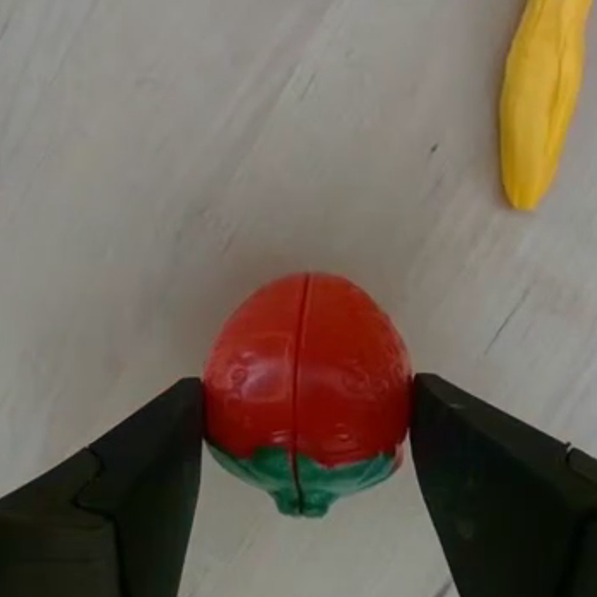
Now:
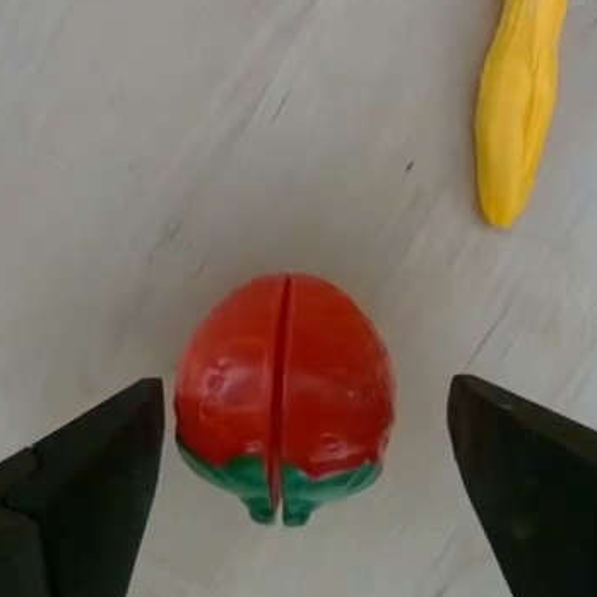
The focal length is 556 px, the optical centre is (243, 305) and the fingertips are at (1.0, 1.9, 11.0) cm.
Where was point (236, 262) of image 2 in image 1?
[262, 245]
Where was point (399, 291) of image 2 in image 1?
[421, 273]
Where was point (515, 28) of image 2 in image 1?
[544, 7]
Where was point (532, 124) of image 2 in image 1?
[558, 107]
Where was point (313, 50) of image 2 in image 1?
[341, 30]
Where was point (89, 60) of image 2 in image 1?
[120, 40]
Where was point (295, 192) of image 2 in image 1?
[320, 170]
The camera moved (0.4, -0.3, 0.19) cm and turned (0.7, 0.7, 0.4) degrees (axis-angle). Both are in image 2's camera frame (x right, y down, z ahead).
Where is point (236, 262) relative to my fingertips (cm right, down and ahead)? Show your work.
Same point in image 1: (262, 245)
Lens distortion: small
With the camera's turn undone = (262, 245) rotated by (-0.7, -0.7, -0.4) degrees = (255, 252)
Parallax in x = 255 - 236 = 19 px
Pixels from centre = 255 - 243 = 12 px
Depth = (focal length * move right - pixels from centre * move ahead) / parallax = (556 * 0.4 - 12 * 0.19) / 19 = (222.4 - 2.28) / 19 = 220.12 / 19 = 11.6 cm
Right of the camera = (x - centre x) * depth / focal length = (236 - 243) * 11.6 / 556 = -0.1 cm
Down from the camera = (y - centre y) * depth / focal length = (262 - 305) * 11.6 / 556 = -0.9 cm
From the fingertips = (right, down, depth) - fingertips = (-0.1, -0.9, 11.6) - (1.0, 1.9, 11.0) = (-1.1, -2.8, 0.6) cm
Between the fingers? no
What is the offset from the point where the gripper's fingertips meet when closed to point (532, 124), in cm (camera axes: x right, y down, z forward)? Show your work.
Same point in image 1: (558, 107)
Lens distortion: small
With the camera's turn undone = (558, 107) rotated by (-0.7, -0.7, -0.4) degrees = (546, 114)
Parallax in x = 546 - 532 = 14 px
Pixels from centre = 546 - 243 = 303 px
Depth = (focal length * move right - pixels from centre * move ahead) / parallax = (556 * 0.4 - 303 * 0.19) / 14 = (222.4 - 57.57) / 14 = 164.83 / 14 = 11.8 cm
Right of the camera ≈ 6.3 cm
Down from the camera ≈ -3.9 cm
From the fingertips = (right, down, depth) - fingertips = (6.3, -3.9, 11.8) - (1.0, 1.9, 11.0) = (5.3, -5.8, 0.8) cm
Between the fingers? no
